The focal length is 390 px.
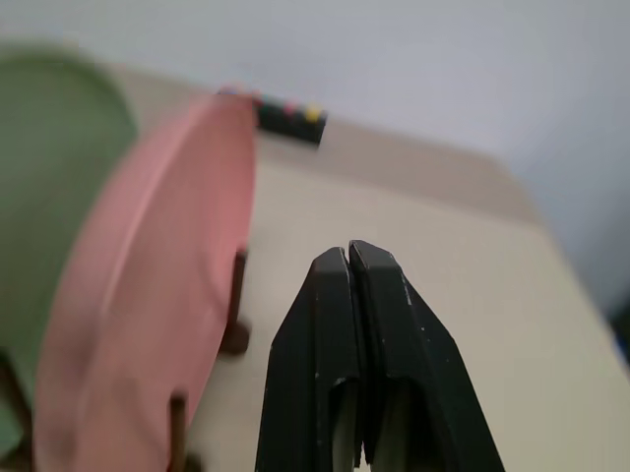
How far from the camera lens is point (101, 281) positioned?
90 mm

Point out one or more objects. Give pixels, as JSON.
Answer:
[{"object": "pink plate", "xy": [149, 295]}]

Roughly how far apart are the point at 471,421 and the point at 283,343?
31mm

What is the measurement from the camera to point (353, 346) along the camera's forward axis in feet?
0.204

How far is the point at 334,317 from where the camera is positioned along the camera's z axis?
67 mm

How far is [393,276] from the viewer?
75mm

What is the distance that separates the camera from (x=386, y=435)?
0.207 feet

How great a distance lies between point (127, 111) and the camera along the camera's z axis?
204 millimetres

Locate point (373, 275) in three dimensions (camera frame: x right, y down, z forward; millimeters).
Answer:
(12, 8, 75)

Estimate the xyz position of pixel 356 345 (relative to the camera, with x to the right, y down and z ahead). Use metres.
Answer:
(0.008, 0.018, 0.064)

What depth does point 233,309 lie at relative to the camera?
262 mm

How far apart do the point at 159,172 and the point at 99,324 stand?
42 millimetres

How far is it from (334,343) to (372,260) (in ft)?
0.076

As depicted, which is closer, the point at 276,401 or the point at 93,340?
the point at 276,401

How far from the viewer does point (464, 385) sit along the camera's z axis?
0.195ft
